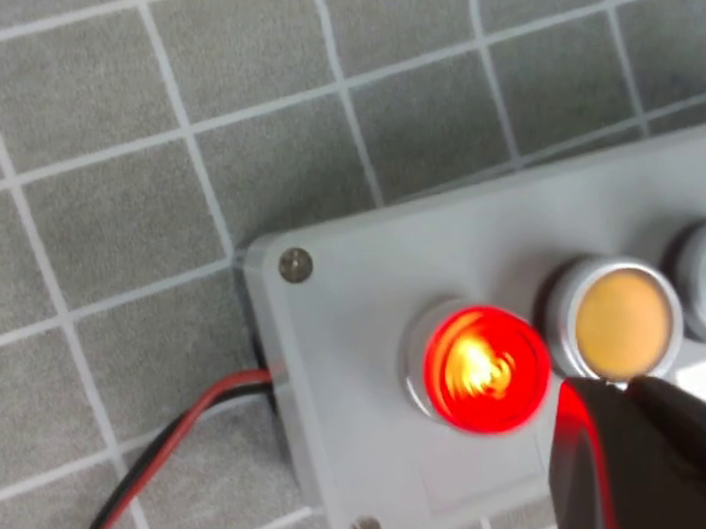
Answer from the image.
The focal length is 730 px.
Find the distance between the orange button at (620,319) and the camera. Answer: 15.2 cm
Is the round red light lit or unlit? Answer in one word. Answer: Lit
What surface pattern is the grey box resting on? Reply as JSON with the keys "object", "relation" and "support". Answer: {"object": "grey box", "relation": "on", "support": "grey surface with a grid of pale lines"}
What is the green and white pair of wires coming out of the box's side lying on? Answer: The wires are red and black, lying on the gridded surface.
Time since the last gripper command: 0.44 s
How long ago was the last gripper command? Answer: 0.44 s
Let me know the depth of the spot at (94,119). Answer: 20.3 cm
